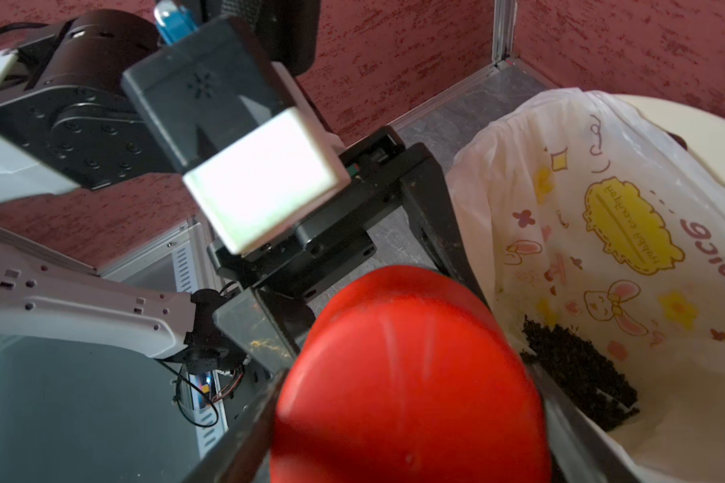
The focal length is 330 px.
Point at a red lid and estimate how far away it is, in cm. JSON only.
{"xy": [410, 413], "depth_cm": 7.2}
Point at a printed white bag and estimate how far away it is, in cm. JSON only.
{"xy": [614, 246], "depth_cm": 34.7}
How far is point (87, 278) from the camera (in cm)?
34.2
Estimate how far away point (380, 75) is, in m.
0.71
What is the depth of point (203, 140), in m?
0.07
